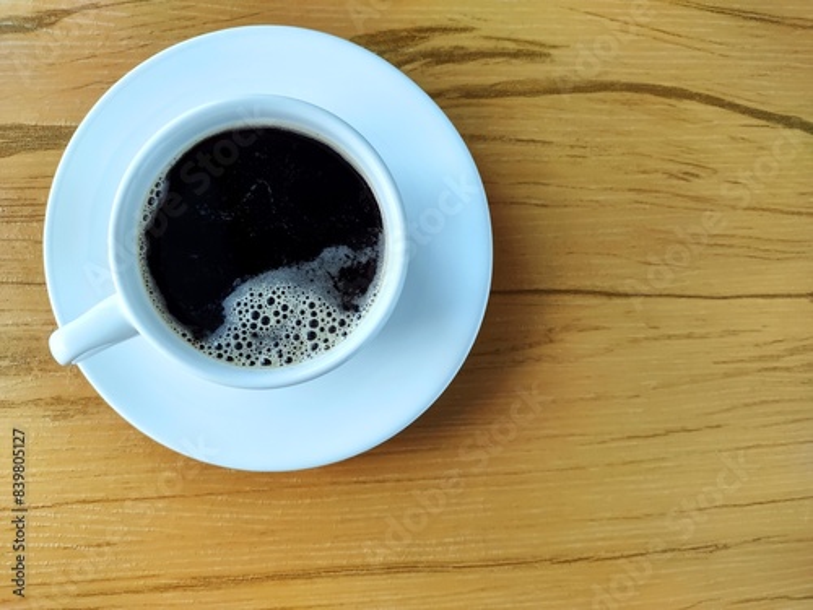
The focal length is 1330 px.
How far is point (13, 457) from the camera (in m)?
0.464
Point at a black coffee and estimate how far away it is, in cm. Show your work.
Location: (262, 246)
Edges: (145, 205), (376, 287)
Size in pixels = sqrt((376 - 145)^2 + (287 - 205)^2) = 245 px
True size ≈ 7.8 cm
Distance from the camera = focal length * true size / size in pixels = 1330 * 7.8 / 245 = 42.3 cm
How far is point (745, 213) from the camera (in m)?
0.478
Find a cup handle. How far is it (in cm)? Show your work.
Location: (91, 332)
Edges: (52, 353), (124, 314)
Size in pixels = sqrt((124 - 52)^2 + (353 - 314)^2) = 82 px
True size ≈ 2.4 cm
Distance from the camera = focal length * true size / size in pixels = 1330 * 2.4 / 82 = 38.9 cm
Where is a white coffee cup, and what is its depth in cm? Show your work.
Location: (127, 249)
Edges: (52, 350), (381, 158)
Size in pixels = sqrt((381 - 52)^2 + (350 - 158)^2) = 381 px
True size ≈ 11.5 cm
Distance from the camera = focal length * true size / size in pixels = 1330 * 11.5 / 381 = 40.1 cm
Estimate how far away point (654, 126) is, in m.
0.475
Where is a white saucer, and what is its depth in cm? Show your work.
Location: (392, 352)
Edges: (181, 46), (376, 443)
Size in pixels = sqrt((376 - 181)^2 + (443 - 46)^2) = 442 px
True size ≈ 14.4 cm
Distance from the camera = focal length * true size / size in pixels = 1330 * 14.4 / 442 = 43.3 cm
